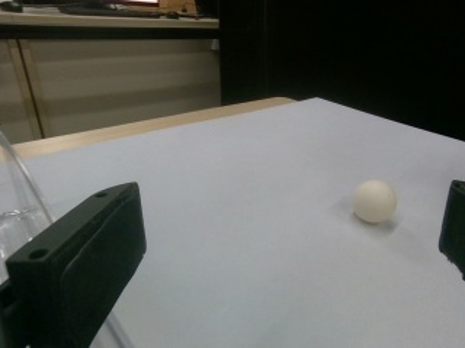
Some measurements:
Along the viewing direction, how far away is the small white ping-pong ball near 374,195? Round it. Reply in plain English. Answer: 11 inches or so.
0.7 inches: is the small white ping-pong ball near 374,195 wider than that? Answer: Yes.
